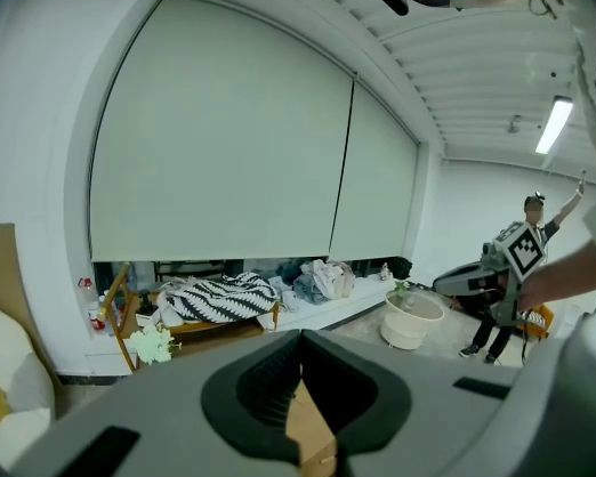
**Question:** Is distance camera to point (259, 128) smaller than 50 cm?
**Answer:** no

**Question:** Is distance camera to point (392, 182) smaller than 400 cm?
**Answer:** yes

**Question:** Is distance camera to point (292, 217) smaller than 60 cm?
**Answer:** no

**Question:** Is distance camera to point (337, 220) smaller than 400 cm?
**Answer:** yes

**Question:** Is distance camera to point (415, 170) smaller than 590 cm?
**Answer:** yes

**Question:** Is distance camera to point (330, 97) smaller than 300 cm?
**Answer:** yes

